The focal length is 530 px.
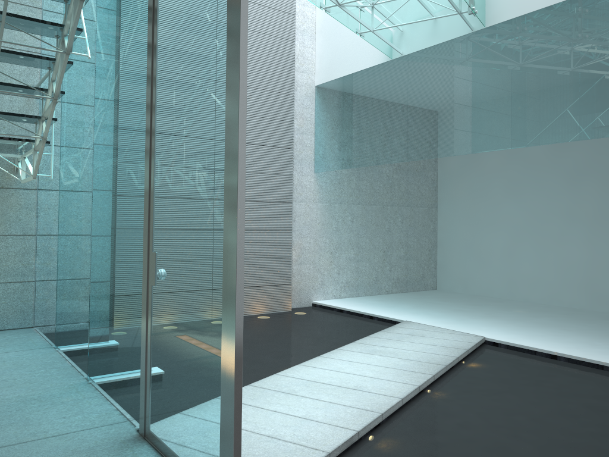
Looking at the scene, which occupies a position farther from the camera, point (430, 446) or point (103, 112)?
point (103, 112)

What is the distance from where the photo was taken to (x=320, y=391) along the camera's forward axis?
2951 millimetres

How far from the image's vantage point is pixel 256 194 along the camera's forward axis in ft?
18.9

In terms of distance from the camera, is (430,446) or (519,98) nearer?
(430,446)

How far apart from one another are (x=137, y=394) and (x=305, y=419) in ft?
2.61

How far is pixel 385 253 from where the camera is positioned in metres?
7.17

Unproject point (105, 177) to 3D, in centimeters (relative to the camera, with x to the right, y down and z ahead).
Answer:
(-110, -18, 291)

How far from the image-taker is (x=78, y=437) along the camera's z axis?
2.28 m

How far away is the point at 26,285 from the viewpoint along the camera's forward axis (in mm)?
4593

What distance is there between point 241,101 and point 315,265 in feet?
16.1

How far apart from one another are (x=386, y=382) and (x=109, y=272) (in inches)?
66.9

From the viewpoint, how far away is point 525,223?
6.67 metres

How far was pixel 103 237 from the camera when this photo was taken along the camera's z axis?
2904mm

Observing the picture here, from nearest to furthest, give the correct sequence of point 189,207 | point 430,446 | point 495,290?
point 189,207 → point 430,446 → point 495,290

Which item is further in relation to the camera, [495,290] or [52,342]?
[495,290]

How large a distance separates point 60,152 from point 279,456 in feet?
9.26

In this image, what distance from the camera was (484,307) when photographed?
6.08 meters

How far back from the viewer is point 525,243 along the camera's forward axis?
21.9ft

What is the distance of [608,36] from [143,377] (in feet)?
12.3

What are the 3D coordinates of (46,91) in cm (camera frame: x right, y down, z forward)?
(-171, -78, 348)

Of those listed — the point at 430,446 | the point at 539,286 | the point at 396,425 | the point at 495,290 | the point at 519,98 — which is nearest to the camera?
the point at 430,446

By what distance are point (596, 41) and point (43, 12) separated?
4.49 m

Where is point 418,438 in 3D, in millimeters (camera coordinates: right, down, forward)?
(531, 1065, 2456)
